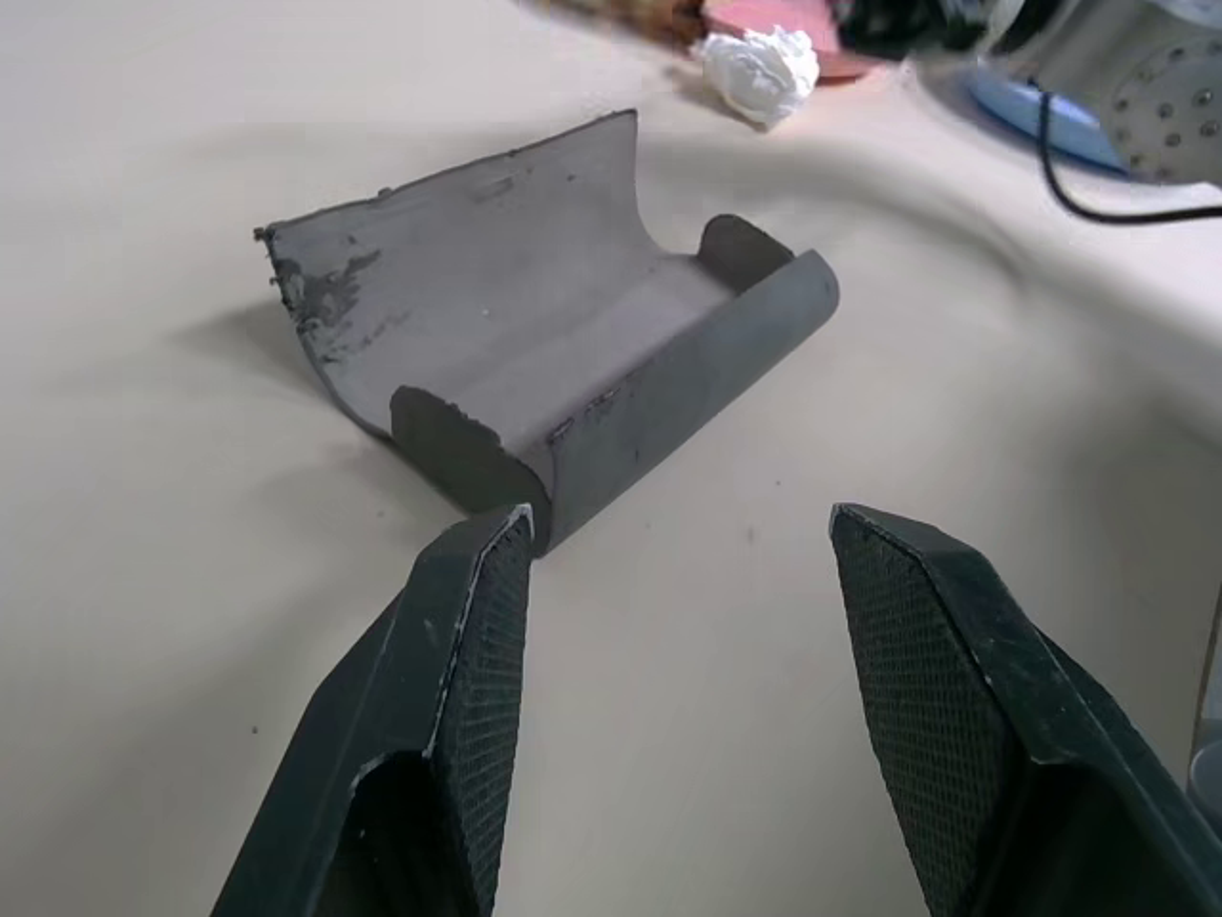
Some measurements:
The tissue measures 2 inches across.
